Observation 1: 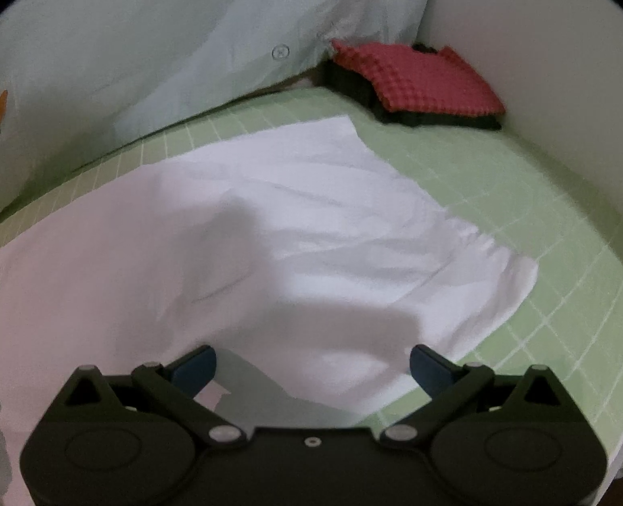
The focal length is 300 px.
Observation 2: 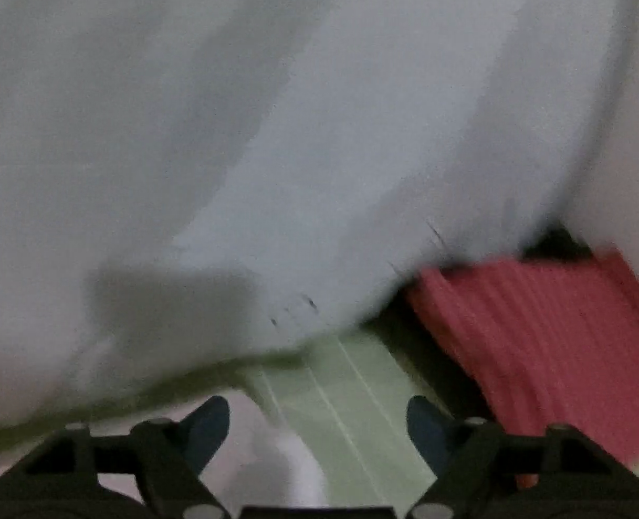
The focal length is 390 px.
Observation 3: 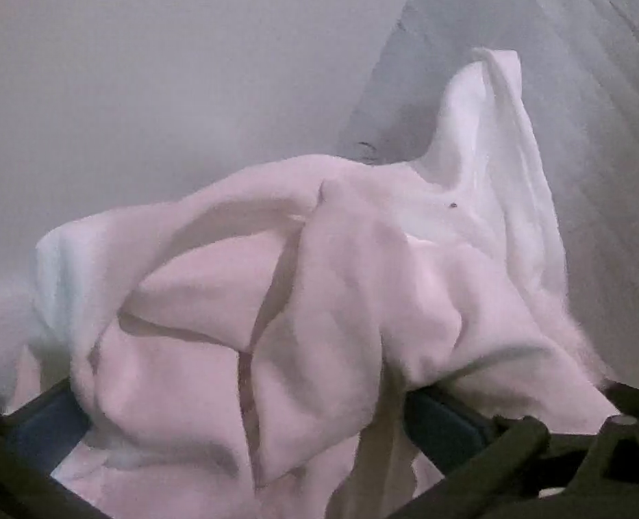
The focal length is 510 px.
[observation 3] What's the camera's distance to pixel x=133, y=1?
The camera is 204 millimeters from pixel x=133, y=1.
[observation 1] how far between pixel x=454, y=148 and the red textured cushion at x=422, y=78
About 138 millimeters apart.
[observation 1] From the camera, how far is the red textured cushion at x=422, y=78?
Somewhere near 392 millimeters.
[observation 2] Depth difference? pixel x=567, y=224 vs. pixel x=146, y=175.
My estimate is 239 millimeters.
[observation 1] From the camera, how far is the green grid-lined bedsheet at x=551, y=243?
Looks like 241 millimeters.
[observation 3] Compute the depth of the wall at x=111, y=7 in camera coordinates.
Roughly 198 millimeters from the viewpoint.
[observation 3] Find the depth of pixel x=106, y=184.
277 millimeters.
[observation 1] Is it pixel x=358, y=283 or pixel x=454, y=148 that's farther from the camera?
I'd go with pixel x=454, y=148.
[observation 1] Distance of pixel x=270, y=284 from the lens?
About 205 millimeters.
